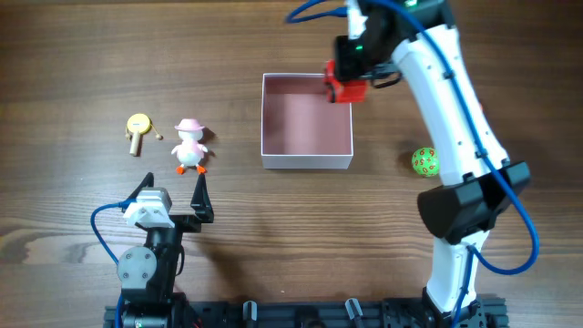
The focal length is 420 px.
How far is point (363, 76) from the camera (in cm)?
66.6
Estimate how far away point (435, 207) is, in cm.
52.0
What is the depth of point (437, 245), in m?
0.608
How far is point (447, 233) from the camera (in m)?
0.515
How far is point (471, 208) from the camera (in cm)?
46.7
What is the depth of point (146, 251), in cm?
59.6
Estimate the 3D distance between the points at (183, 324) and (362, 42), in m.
0.547
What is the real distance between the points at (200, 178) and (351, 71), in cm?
31.4
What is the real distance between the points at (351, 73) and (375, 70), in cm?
4.1
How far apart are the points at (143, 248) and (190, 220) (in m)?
0.104
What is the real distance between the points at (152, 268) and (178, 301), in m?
0.107
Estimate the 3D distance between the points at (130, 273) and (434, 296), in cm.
47.2
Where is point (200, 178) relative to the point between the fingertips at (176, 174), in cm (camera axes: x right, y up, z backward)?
4.9, -0.6, 2.2
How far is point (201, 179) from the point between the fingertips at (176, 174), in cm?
5.5
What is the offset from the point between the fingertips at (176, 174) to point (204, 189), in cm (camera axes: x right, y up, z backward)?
5.4, -2.7, 1.2
